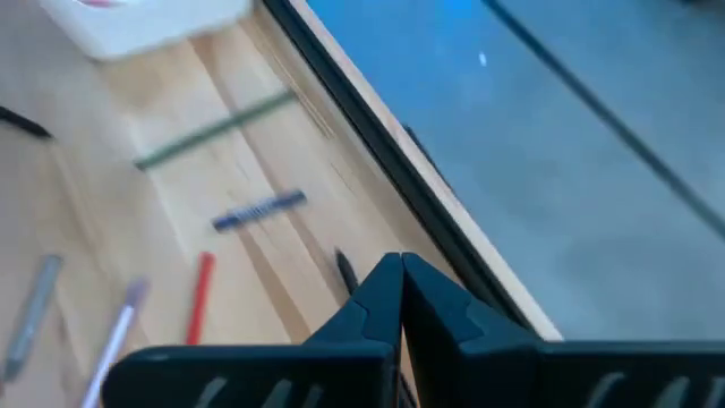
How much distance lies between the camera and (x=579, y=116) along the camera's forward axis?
1.575 m

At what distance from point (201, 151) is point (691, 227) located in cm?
175.9

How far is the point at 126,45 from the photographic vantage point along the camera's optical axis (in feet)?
1.193

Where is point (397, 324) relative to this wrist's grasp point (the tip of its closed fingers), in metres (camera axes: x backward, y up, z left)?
(0.044, -0.003, 0.006)

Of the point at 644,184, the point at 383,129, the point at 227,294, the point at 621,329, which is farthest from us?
the point at 644,184

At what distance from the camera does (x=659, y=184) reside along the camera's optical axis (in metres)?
1.469

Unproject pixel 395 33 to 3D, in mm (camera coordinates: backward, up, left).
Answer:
(-1667, 780, -121)

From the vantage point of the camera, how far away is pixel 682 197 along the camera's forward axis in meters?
1.456

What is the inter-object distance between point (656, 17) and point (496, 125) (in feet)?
3.979

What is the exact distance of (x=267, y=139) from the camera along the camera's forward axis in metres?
0.349

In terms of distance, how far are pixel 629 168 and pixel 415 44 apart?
1042mm

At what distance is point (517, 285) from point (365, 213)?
14.4 cm

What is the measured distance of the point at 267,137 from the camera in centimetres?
35.0

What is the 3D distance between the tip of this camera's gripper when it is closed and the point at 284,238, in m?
0.217

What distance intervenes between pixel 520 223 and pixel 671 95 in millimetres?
1080

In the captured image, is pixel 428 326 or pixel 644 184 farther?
pixel 644 184

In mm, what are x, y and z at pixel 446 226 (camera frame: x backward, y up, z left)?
(-324, -19, -68)

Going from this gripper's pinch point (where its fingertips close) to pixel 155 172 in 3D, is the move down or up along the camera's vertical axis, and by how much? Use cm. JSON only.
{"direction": "up", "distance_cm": 4.7}

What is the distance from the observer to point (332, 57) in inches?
15.04

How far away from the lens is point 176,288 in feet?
0.935

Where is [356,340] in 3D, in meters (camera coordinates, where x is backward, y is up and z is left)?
(-0.058, -0.022, 0.002)

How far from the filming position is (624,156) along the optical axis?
59.37 inches

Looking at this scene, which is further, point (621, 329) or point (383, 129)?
point (621, 329)

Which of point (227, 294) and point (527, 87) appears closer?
point (227, 294)

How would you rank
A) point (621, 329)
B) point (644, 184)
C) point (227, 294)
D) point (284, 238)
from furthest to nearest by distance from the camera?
point (644, 184)
point (621, 329)
point (284, 238)
point (227, 294)

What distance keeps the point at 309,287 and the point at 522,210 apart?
122.9 centimetres

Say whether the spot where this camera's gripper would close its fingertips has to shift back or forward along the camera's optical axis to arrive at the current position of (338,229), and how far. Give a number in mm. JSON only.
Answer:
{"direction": "forward", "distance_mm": 208}
